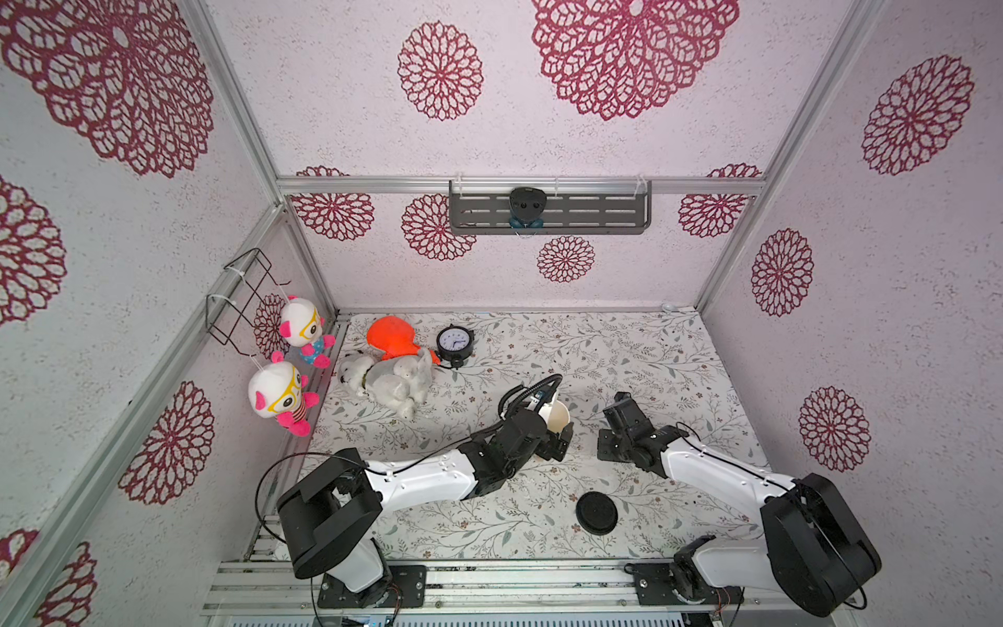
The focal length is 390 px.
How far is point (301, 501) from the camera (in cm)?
46.4
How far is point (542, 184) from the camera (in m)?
0.944
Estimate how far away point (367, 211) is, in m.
1.015
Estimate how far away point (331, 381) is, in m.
1.075
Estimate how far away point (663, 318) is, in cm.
122.8
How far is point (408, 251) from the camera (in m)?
1.116
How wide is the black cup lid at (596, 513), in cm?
9.3
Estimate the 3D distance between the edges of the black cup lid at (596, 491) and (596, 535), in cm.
8.9
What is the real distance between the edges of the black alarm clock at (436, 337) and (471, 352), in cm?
11.4
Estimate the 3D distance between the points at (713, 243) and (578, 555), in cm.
90.1
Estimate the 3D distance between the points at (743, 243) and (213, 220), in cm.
126.2
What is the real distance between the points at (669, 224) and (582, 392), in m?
0.515
